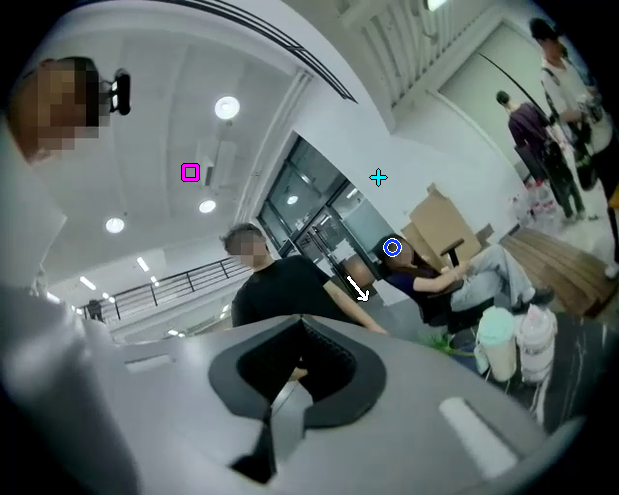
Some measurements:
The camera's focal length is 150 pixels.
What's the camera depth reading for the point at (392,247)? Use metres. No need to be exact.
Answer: 0.9 m
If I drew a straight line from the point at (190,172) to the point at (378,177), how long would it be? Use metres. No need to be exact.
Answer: 4.9 m
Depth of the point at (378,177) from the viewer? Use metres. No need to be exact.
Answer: 2.4 m
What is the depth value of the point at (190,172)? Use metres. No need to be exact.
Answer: 3.3 m
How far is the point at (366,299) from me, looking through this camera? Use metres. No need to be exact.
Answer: 3.4 m
